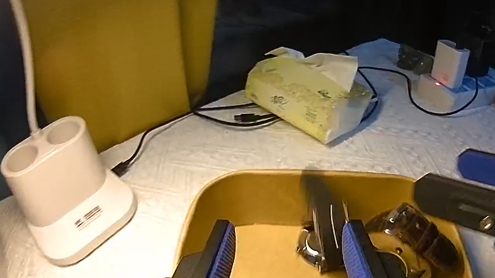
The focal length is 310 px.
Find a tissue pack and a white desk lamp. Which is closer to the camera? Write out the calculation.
Tissue pack: pixel (290, 87), depth ≈ 32.0 cm
White desk lamp: pixel (53, 172), depth ≈ 20.2 cm
Comparison: 20.2 < 32.0
Closer to the camera: white desk lamp
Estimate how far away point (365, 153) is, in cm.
31.8
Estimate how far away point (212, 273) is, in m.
0.087
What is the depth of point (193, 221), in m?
0.180
